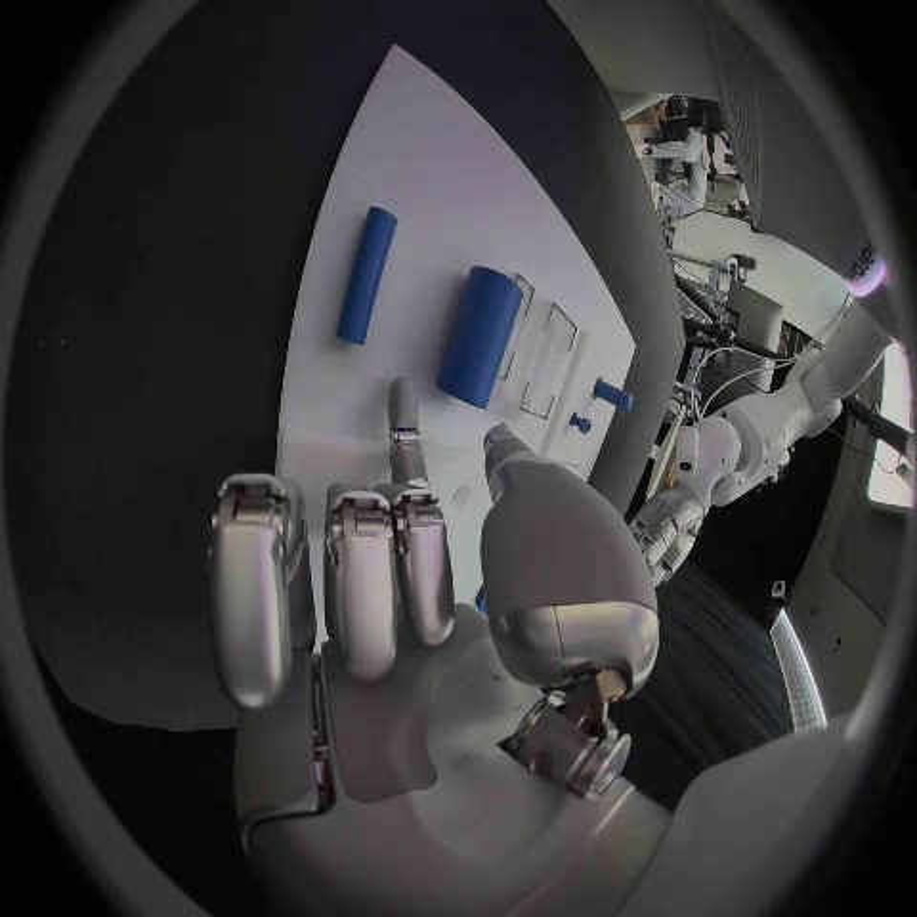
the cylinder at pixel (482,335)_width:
31mm
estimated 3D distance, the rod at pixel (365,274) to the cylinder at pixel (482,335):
62mm
